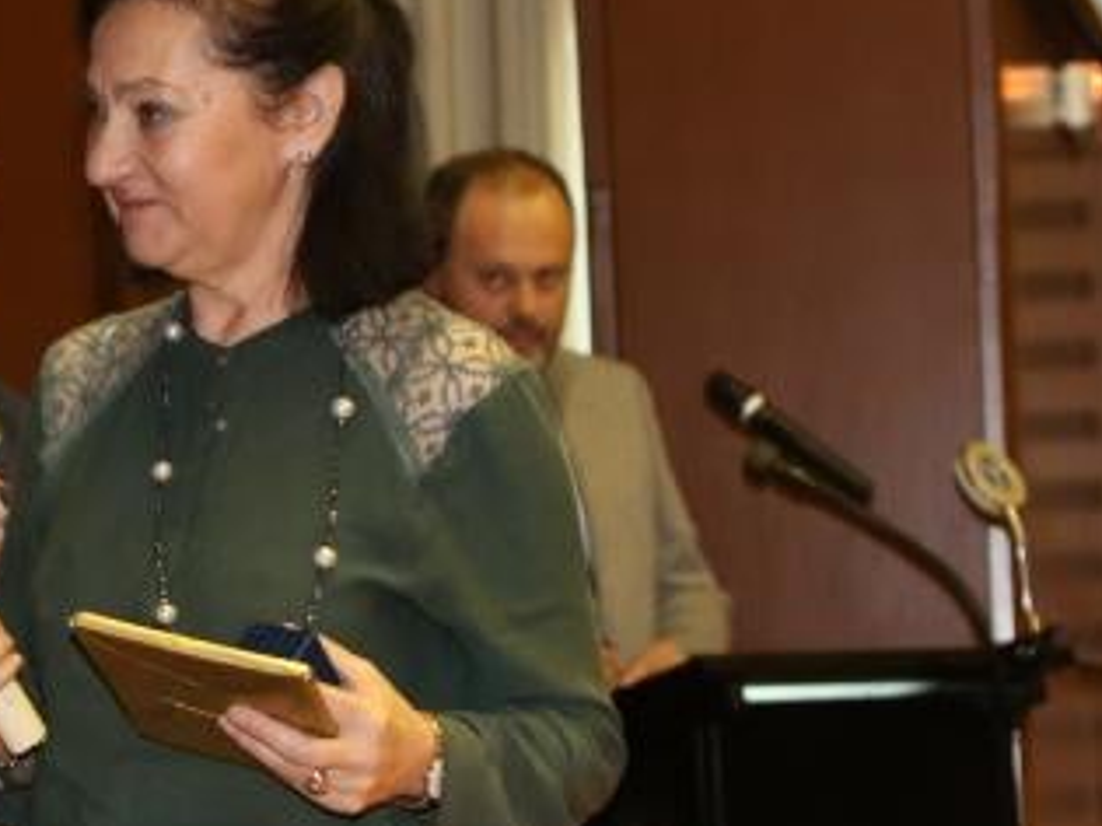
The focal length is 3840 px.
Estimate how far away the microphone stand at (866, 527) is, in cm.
487.5
